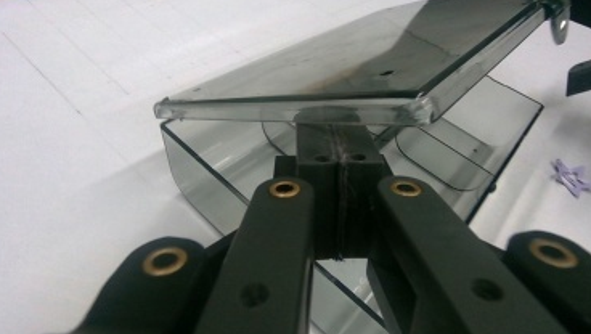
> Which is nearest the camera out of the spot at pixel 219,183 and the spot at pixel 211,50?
The spot at pixel 219,183
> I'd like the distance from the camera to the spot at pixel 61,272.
Approx. 15.0 centimetres
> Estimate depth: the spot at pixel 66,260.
Approx. 15.3 centimetres
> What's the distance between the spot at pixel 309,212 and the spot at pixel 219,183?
Approx. 7.4 centimetres
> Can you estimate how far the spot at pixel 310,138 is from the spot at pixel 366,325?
Approx. 6.5 centimetres
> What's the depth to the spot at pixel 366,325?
Approx. 11.6 centimetres
